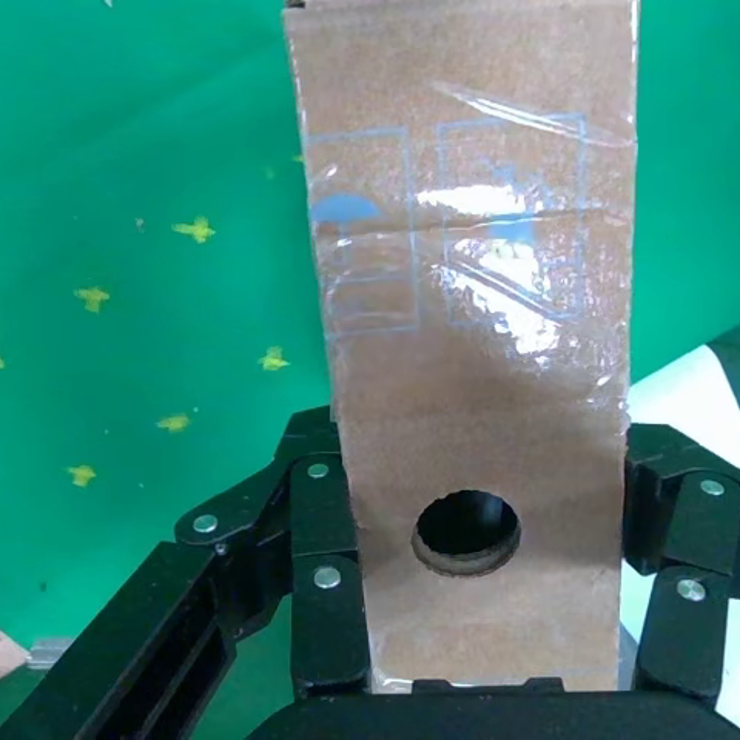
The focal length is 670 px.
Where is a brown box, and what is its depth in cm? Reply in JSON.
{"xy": [469, 93], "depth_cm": 10.3}
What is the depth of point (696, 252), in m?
0.38
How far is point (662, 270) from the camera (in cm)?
37.7
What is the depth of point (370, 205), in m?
0.11
